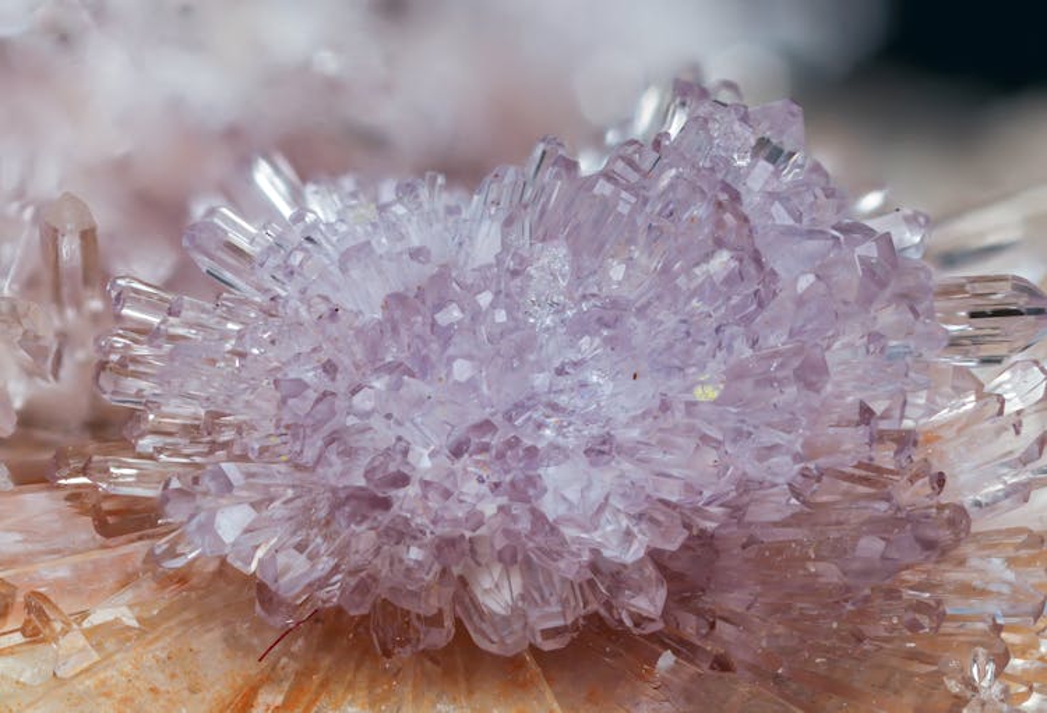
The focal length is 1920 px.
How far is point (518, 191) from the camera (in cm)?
4.9
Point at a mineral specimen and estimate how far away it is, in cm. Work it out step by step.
Position in the image: (524, 376)
Edges: (140, 452), (929, 299)
Size in the image = sqrt((929 - 140)**2 + (452 - 299)**2) = 804 px
True size ~ 1.9 cm
Depth = focal length * true size / size in the image = 1920 * 1.9 / 804 = 4.5 cm
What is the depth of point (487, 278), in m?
0.046
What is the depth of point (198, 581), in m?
0.047
